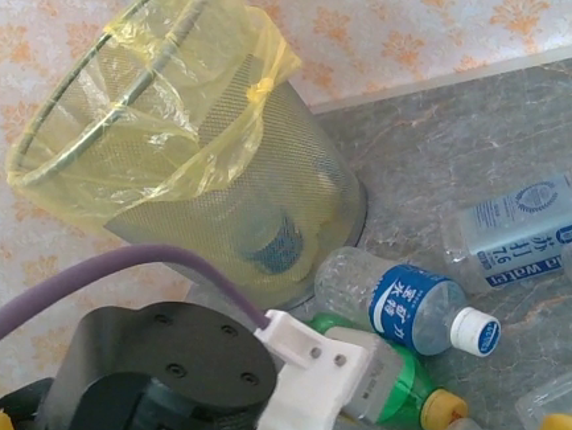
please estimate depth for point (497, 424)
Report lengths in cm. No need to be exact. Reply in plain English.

Seen from the camera, point (497, 424) lies at a depth of 35 centimetres.

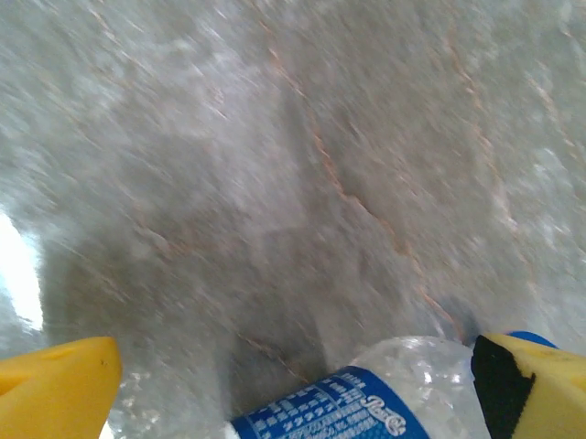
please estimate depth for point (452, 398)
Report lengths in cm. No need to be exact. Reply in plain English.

Seen from the camera, point (452, 398) lies at a depth of 14 centimetres.

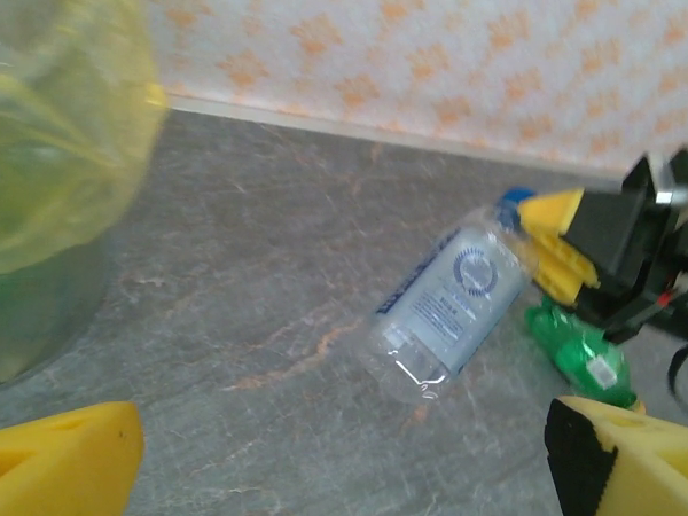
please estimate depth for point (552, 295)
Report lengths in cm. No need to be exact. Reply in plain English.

Seen from the camera, point (552, 295) lies at a depth of 32 centimetres.

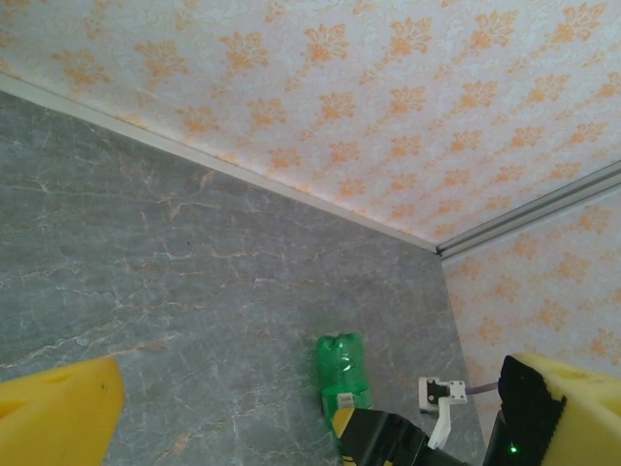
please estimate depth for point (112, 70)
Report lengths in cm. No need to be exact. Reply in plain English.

Seen from the camera, point (112, 70) lies at a depth of 44 centimetres.

